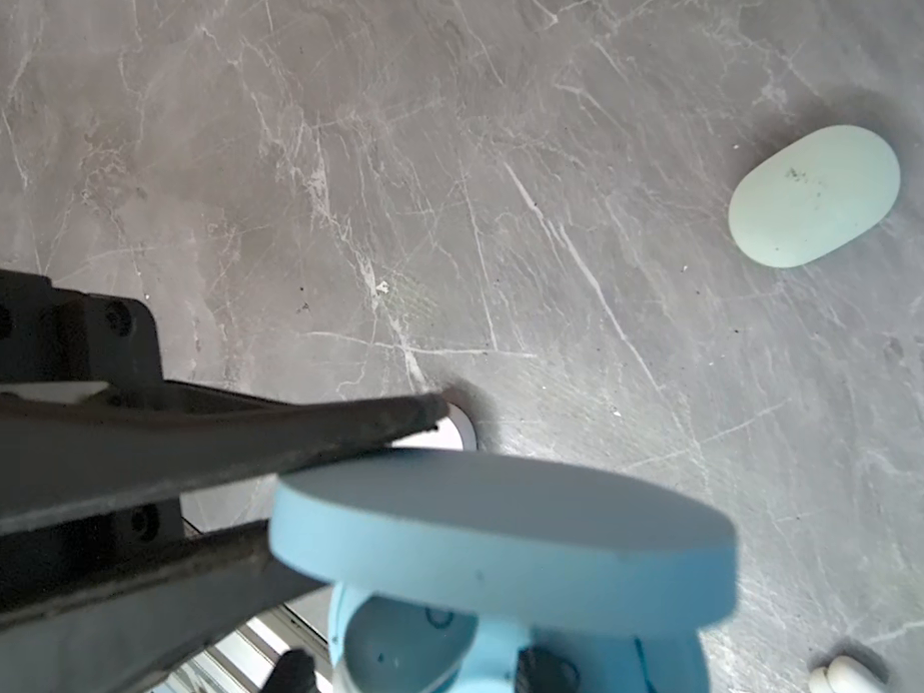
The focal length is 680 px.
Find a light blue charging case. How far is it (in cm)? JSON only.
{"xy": [480, 556], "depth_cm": 7.0}
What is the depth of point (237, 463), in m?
0.087
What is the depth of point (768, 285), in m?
0.286
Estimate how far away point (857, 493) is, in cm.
27.5
